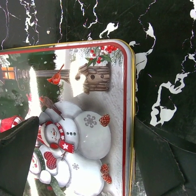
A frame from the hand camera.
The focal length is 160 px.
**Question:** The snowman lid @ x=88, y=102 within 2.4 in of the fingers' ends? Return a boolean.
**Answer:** true

